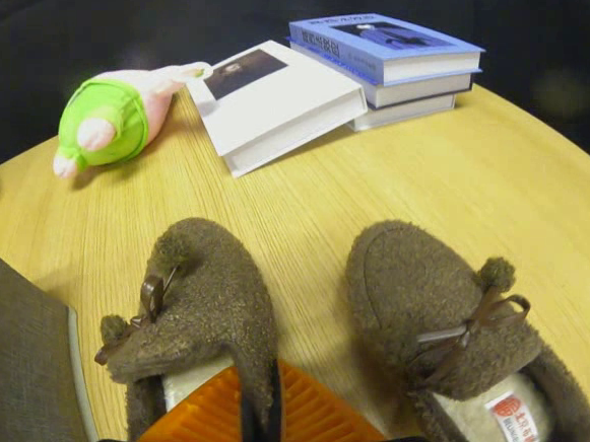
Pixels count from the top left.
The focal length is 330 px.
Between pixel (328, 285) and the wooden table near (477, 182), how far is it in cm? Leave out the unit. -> 19.5
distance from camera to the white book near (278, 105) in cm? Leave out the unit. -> 33.7
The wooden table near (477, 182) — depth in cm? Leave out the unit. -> 29.5
